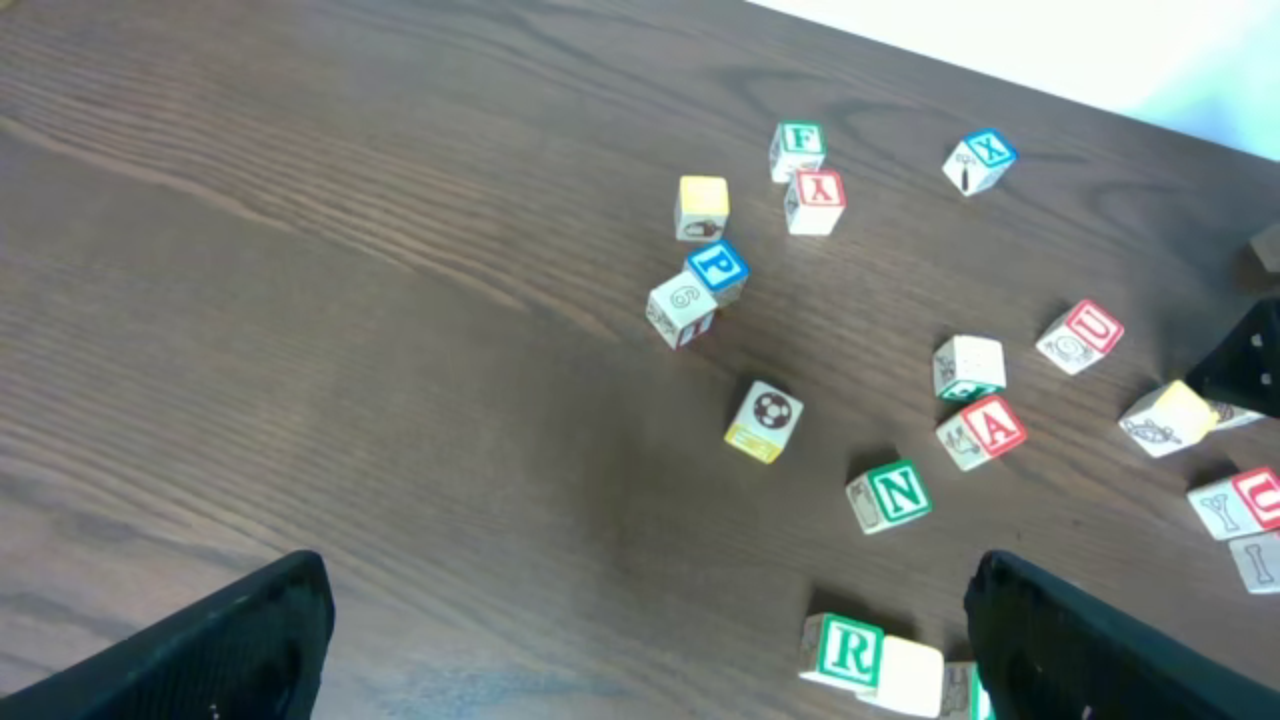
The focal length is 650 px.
Question: Toward the pale block seen at column 683, row 303: must the plain-sided block seen at column 967, row 359 shift left or right in the frame?
Answer: Left.

Question: Is the pale block seen at column 683, row 303 too wide to grasp if the fingers open to 0.8 in?
Answer: Yes.

